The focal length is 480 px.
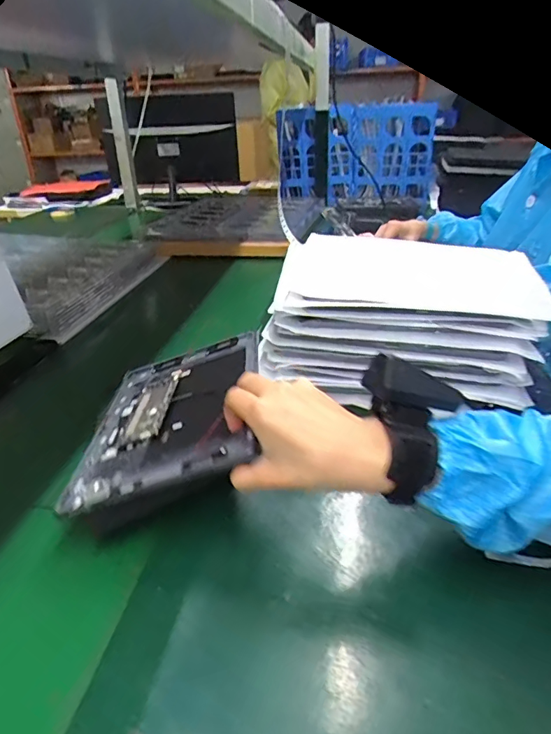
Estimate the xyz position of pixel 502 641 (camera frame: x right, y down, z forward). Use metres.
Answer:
(0.150, 0.182, 0.318)

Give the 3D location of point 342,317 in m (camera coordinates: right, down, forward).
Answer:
(0.073, -0.054, 0.524)

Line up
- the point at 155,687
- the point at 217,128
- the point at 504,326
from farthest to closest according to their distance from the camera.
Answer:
the point at 217,128
the point at 504,326
the point at 155,687

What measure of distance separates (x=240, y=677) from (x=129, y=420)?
0.261 metres

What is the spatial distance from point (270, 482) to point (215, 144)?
1598 millimetres

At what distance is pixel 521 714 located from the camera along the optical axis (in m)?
0.282

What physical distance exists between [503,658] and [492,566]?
0.238 ft

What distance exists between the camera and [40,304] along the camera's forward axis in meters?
0.777

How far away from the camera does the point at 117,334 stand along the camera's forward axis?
37.84 inches

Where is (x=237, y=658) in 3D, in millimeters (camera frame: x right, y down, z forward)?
(-24, 186, 306)

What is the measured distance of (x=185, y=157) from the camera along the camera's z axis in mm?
1721

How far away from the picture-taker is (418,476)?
0.323 meters

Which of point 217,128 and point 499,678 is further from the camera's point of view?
point 217,128

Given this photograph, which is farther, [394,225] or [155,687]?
[394,225]

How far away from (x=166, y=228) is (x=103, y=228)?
0.634m

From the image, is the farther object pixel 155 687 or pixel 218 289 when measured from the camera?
pixel 218 289

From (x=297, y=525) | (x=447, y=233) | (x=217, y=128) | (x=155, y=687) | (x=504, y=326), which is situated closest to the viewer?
(x=155, y=687)

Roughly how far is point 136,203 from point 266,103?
3.828ft

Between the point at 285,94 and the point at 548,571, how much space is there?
224.0 cm

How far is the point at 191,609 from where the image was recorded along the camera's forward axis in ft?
1.110

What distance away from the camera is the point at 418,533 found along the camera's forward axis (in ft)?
1.271

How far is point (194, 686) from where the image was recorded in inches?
11.50

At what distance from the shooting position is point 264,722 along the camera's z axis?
0.900ft
